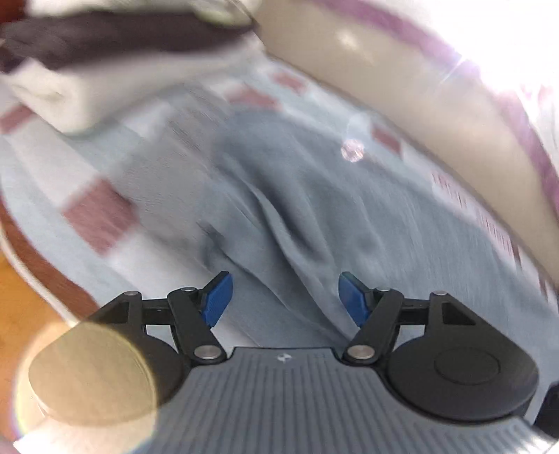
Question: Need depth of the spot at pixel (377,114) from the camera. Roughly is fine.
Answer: approx. 45 cm

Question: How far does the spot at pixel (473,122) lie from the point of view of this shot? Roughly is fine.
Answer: approx. 36 cm

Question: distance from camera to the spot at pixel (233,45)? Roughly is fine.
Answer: approx. 29 cm

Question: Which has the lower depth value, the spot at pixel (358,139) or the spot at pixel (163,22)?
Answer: the spot at pixel (163,22)

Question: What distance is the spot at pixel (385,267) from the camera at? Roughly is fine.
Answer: approx. 23 cm

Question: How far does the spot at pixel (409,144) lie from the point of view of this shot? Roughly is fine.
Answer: approx. 45 cm

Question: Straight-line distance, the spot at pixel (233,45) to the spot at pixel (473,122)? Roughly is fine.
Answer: approx. 43 cm

